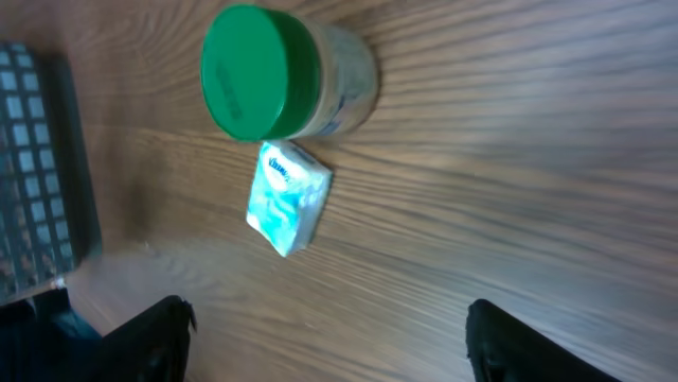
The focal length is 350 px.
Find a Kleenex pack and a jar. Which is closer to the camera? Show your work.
Kleenex pack: at (290, 185), depth ≈ 24.6 cm
Jar: at (288, 68), depth ≈ 15.4 cm
Comparison: 15.4 < 24.6
Answer: jar
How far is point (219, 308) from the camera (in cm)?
38.7
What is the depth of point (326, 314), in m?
0.288
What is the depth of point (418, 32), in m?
0.198
